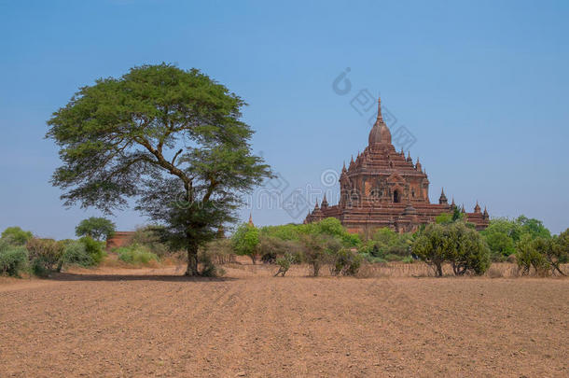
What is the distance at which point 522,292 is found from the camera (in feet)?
49.8

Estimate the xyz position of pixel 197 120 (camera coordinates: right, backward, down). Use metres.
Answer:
(-3.27, -20.36, -2.55)

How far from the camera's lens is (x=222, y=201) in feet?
68.5

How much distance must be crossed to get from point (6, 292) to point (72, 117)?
7.10 m

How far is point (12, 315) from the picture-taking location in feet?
32.3

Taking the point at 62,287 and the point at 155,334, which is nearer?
the point at 155,334

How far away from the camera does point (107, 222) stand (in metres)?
58.3

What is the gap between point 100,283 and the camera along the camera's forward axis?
17.7 m

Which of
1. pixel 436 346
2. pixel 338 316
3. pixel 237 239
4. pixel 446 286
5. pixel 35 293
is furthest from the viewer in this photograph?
pixel 237 239

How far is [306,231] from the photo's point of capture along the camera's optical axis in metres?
53.7

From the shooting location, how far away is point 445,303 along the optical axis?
12.4 meters

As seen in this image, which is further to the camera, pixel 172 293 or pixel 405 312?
pixel 172 293

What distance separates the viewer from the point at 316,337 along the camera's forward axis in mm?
8148

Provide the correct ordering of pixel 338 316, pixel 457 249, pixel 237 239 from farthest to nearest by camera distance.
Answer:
pixel 237 239, pixel 457 249, pixel 338 316

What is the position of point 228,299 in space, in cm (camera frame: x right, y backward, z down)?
(-138, -1325, 268)

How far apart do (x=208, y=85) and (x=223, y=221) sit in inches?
205

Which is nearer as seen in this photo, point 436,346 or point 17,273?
point 436,346

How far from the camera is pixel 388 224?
62344mm

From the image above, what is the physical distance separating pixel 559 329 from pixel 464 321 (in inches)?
60.1

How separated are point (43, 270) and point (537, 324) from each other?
1764 cm

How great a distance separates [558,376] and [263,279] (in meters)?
15.8

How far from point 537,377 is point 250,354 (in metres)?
3.37

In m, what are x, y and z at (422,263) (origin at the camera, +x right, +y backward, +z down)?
(8.77, -34.62, 4.76)
